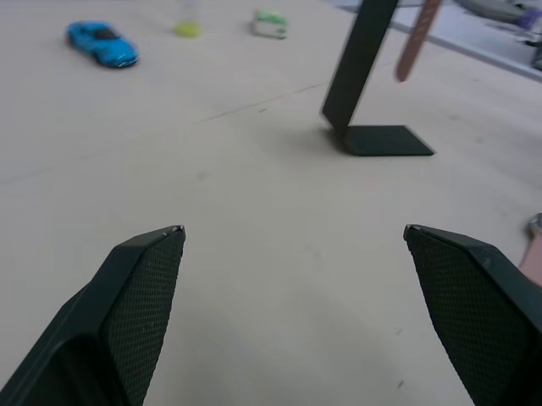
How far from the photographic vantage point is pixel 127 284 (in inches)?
2.52

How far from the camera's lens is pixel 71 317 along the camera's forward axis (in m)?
0.058

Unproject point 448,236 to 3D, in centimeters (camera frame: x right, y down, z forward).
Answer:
(4.5, 0.8, 8.4)

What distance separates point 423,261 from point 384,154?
261 millimetres

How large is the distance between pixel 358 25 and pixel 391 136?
0.417 feet

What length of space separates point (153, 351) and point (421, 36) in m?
0.283

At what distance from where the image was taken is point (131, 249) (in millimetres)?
74

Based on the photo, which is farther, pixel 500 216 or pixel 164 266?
pixel 500 216

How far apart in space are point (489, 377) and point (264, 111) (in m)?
0.335

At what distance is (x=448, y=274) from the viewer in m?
0.080

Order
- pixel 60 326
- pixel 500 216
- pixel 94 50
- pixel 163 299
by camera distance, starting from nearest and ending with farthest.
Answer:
pixel 60 326
pixel 163 299
pixel 500 216
pixel 94 50

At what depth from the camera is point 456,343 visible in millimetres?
76

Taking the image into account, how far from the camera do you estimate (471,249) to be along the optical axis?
0.073 meters

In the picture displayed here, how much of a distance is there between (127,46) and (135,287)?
400 millimetres

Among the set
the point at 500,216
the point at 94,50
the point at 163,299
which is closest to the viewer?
the point at 163,299

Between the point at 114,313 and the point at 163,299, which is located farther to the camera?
the point at 163,299

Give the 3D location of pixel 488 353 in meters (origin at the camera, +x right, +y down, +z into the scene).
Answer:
(0.043, 0.030, 0.066)

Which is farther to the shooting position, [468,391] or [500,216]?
[500,216]

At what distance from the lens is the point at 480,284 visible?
0.068m

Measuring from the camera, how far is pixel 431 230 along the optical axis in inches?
3.59

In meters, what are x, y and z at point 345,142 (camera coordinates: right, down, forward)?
(0.074, -0.061, 0.339)

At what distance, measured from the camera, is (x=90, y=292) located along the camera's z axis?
62 mm
